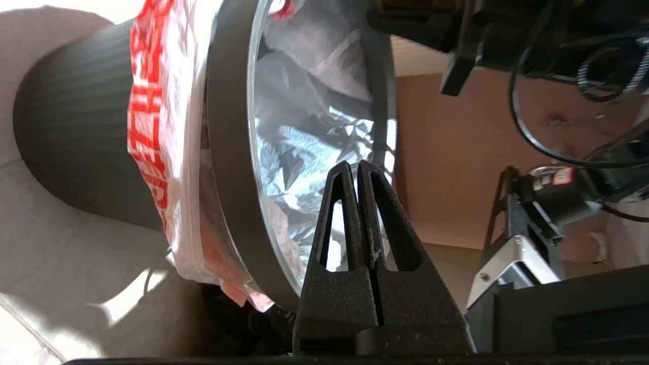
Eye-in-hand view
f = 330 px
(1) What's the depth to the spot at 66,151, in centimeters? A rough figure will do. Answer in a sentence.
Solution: The depth of the spot at 66,151 is 27 centimeters.
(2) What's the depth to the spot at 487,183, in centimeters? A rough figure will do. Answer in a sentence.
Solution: The depth of the spot at 487,183 is 112 centimeters.
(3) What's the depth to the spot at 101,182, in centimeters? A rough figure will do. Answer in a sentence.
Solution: The depth of the spot at 101,182 is 26 centimeters.
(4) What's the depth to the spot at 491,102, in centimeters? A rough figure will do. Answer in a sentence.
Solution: The depth of the spot at 491,102 is 101 centimeters.
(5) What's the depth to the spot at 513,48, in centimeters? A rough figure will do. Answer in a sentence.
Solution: The depth of the spot at 513,48 is 25 centimeters.
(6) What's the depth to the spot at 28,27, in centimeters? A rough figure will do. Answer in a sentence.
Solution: The depth of the spot at 28,27 is 31 centimeters.
